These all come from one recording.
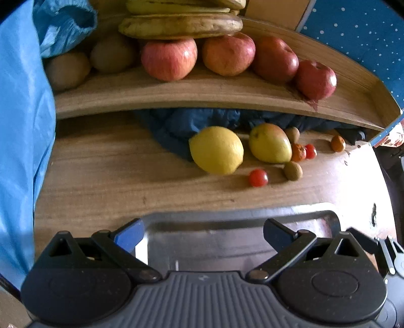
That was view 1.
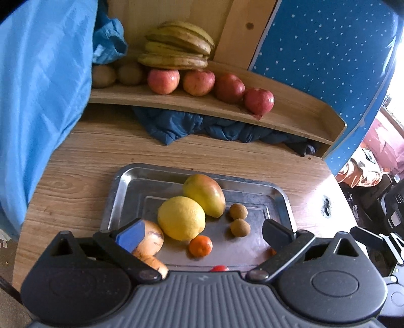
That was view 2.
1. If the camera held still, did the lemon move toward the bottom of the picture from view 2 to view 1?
No
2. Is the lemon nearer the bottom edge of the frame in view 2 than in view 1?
Yes
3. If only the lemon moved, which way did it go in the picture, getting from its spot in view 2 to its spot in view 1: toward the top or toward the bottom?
Toward the top
